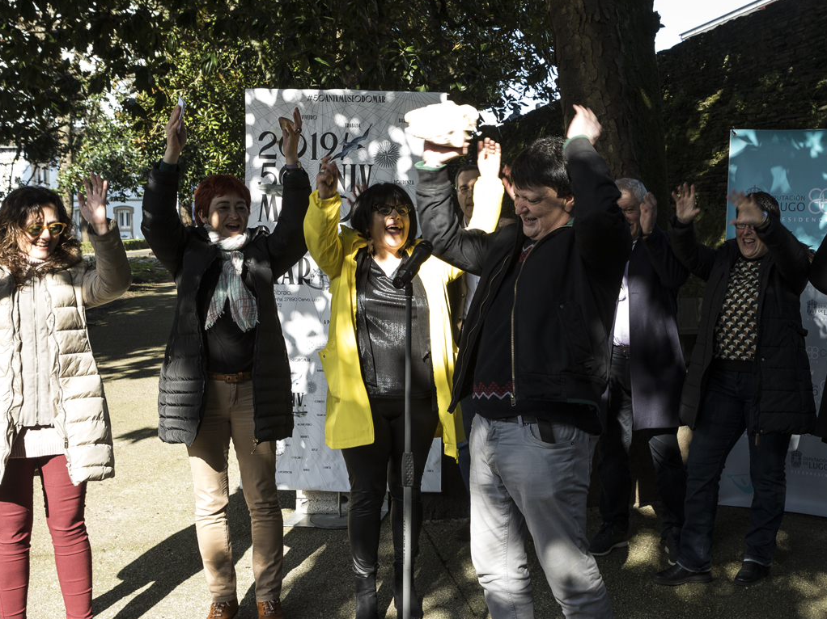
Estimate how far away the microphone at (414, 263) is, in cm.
320.7
